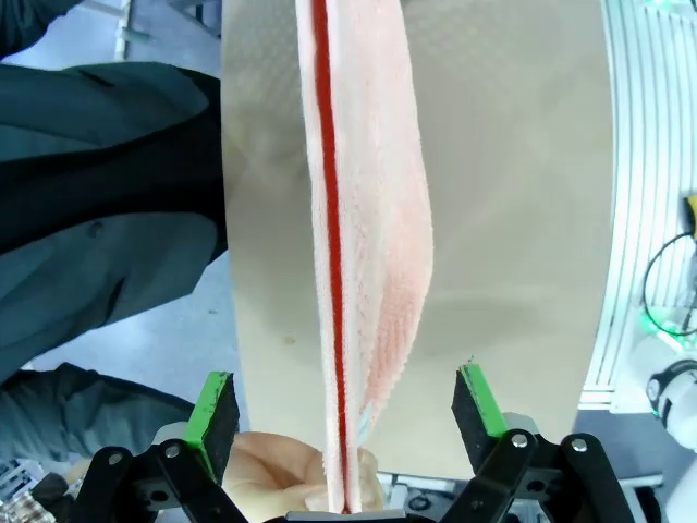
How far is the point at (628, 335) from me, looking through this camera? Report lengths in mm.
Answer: 633 millimetres
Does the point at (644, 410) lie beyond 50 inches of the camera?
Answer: no
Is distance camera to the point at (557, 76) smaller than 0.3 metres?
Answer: no
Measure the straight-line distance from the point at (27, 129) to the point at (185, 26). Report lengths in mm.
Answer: 1540 millimetres
